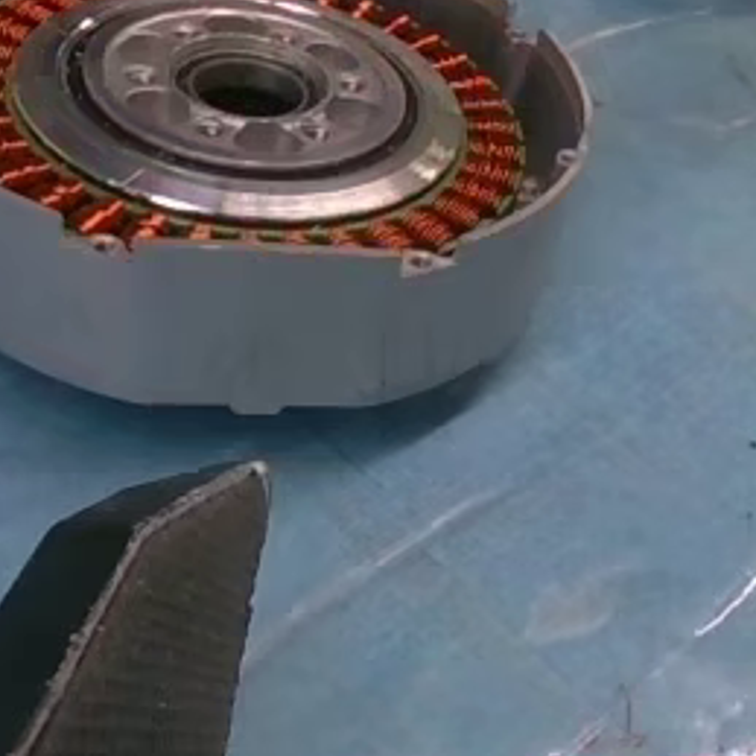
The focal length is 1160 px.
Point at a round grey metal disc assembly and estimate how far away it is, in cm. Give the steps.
Pixel: (205, 103)
Endpoints: (13, 68), (462, 143)
Apparent span = √((462 - 13)² + (143 - 68)²) = 455 px
Physical span ≈ 5.7 cm
Distance = focal length · physical span / apparent span = 1160 · 5.7 / 455 = 14.5 cm
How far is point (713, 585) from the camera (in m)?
0.142
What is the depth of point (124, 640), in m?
0.071
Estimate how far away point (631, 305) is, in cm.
18.0
